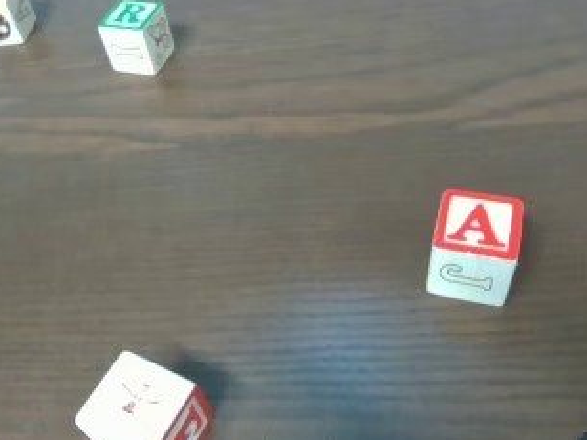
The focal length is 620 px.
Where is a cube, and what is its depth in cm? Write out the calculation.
Location: (477, 242)
Edges: (467, 299), (485, 194)
Apparent size = sqrt((485 - 467)**2 + (299 - 194)**2) = 107 px
Actual size ~ 4.0 cm
Distance = focal length * actual size / apparent size = 620 * 4.0 / 107 = 23.2 cm
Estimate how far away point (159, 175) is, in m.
0.308
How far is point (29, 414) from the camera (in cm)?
23.9
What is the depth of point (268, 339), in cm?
24.4
